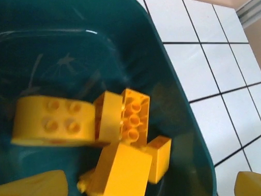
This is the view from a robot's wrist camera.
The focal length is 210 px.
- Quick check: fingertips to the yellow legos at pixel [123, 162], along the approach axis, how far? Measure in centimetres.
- ~4.6 centimetres
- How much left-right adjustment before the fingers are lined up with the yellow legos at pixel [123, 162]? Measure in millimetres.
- Left by 20 millimetres
